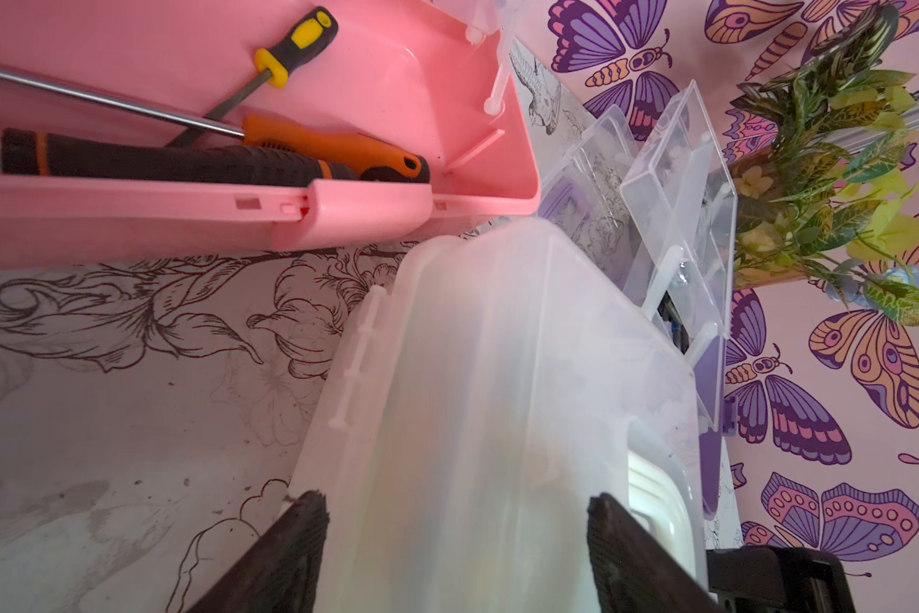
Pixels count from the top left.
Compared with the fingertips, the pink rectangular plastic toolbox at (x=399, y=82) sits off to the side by 4.2 centimeters to the left.
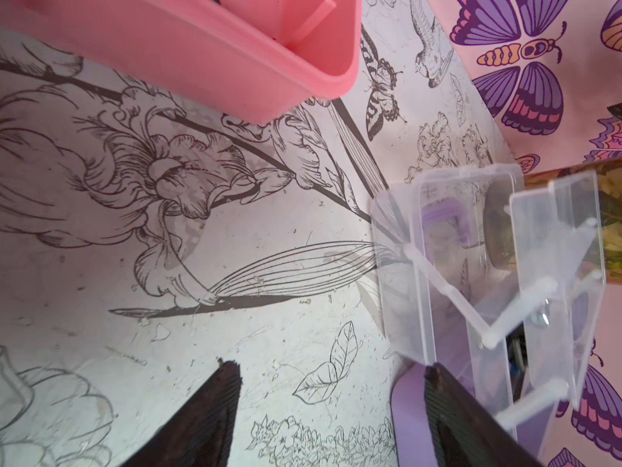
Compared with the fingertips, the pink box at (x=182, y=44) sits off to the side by 5.4 centimeters to the left.
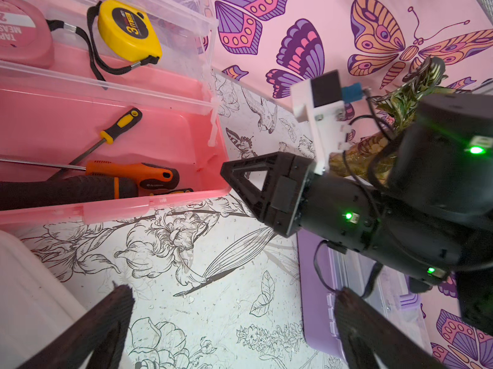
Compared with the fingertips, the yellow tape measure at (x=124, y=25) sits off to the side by 11.0 centimeters to the left.
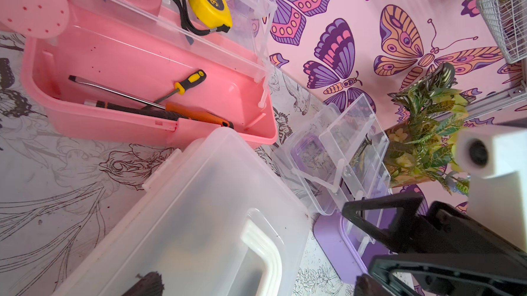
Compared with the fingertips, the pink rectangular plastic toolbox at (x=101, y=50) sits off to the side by 20.2 centimeters to the left.
